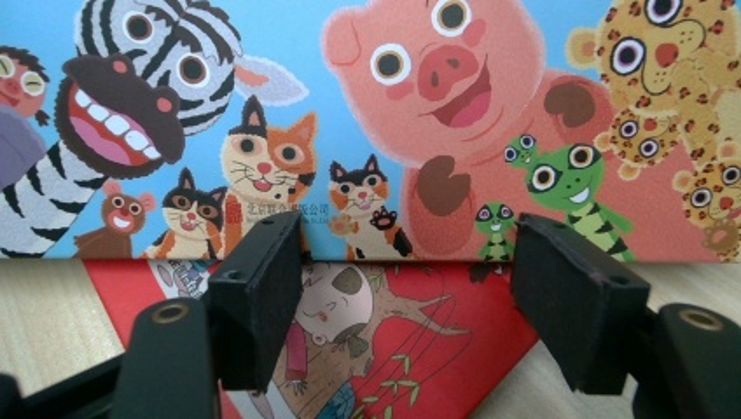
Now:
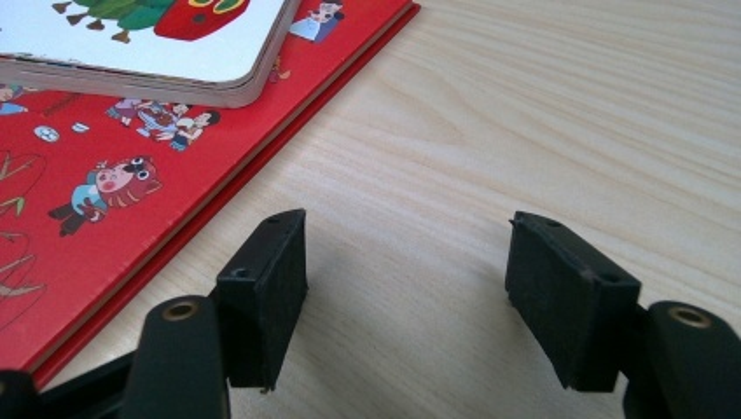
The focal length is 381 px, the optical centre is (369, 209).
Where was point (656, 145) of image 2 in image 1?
out of view
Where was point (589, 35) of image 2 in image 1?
out of view
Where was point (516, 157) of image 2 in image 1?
out of view
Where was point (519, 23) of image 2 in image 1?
out of view
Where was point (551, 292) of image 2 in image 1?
on the gripper
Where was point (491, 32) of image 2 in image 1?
out of view
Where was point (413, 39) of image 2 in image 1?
out of view
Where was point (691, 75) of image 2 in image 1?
out of view
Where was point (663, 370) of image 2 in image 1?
on the gripper
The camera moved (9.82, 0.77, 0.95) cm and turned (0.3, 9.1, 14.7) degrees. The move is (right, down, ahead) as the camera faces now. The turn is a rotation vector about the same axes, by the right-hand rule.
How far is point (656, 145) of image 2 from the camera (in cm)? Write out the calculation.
Same point in image 1: out of view, so can't triangulate
Depth by eye ≈ 13.4 cm
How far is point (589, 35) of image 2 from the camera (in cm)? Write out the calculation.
Same point in image 1: out of view, so can't triangulate
Depth by eye ≈ 16.7 cm
